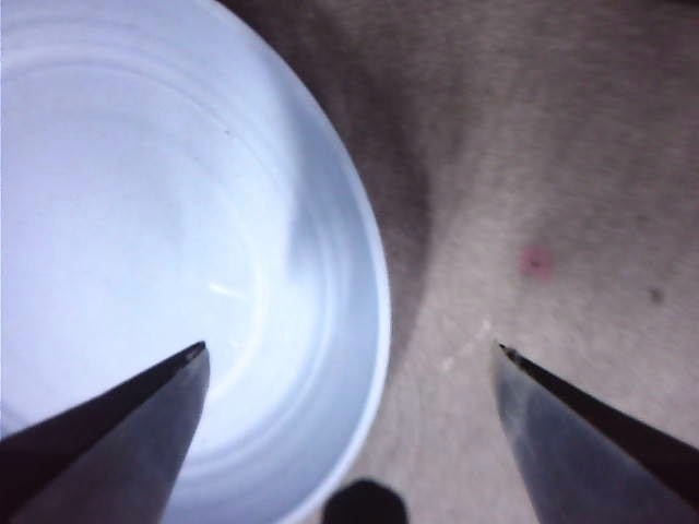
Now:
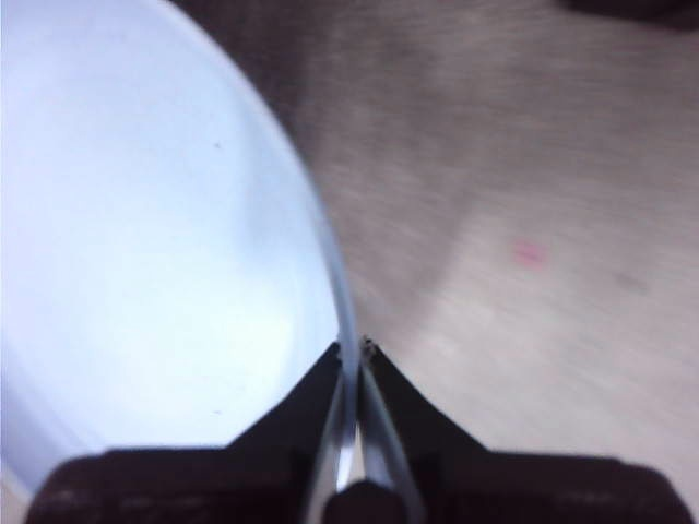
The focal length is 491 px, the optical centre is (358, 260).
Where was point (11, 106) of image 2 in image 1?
out of view
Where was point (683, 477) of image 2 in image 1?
out of view
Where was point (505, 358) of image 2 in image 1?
hidden
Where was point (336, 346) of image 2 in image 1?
on the gripper
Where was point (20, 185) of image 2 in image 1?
out of view
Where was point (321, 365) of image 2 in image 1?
on the gripper
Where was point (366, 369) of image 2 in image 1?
on the gripper
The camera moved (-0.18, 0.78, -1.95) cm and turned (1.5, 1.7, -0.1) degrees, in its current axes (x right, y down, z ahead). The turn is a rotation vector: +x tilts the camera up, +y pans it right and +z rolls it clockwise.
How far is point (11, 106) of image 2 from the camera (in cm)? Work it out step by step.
Same point in image 1: out of view, so can't triangulate
Depth by eye ≈ 15.7 cm
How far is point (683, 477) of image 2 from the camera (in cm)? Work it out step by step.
Same point in image 1: out of view, so can't triangulate
Depth by eye ≈ 20.0 cm
